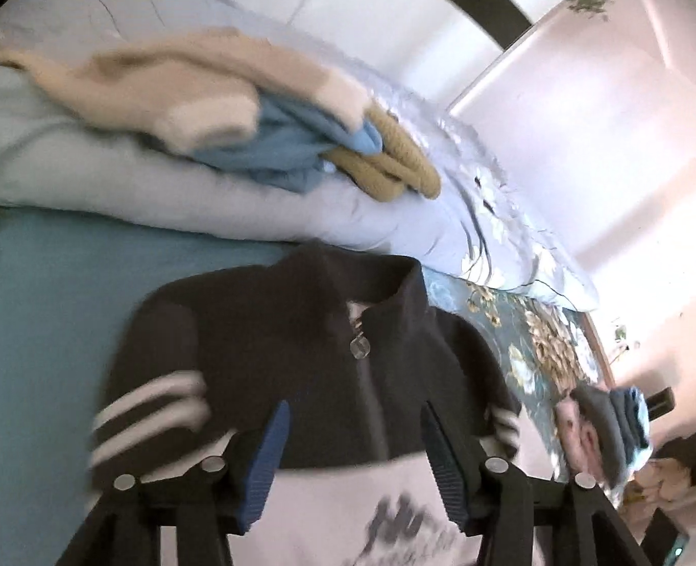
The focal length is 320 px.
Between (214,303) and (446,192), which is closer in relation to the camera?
(214,303)

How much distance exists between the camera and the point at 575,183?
6.090ft

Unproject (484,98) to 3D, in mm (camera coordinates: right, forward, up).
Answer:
(1356, 2603, 1914)

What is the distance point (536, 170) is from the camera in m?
2.154

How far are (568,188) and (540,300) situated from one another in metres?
1.941

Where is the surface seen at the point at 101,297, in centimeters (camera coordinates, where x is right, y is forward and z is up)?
(-19.0, 19.0, -0.5)

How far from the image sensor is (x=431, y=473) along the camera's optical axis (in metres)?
0.246

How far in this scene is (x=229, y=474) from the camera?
6.9cm

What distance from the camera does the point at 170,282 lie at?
221 mm

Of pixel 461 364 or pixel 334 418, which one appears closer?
pixel 334 418

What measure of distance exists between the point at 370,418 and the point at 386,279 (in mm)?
145

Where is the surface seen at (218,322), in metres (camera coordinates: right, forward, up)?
(-0.096, 0.219, -0.028)

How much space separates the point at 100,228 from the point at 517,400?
0.477 metres

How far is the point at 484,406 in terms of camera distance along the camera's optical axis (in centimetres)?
31.5

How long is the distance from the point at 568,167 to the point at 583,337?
1.845 meters

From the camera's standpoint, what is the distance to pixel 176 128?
19.9 centimetres

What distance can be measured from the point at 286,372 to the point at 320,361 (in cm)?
3.3

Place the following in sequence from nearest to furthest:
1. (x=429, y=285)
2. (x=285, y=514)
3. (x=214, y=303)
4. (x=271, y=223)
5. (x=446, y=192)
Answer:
1. (x=285, y=514)
2. (x=214, y=303)
3. (x=271, y=223)
4. (x=429, y=285)
5. (x=446, y=192)

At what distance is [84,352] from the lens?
162mm

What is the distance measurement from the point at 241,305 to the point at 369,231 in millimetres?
178

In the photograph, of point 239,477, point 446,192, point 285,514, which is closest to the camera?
point 239,477

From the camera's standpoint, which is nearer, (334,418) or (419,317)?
(334,418)

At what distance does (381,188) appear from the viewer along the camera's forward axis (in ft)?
1.215
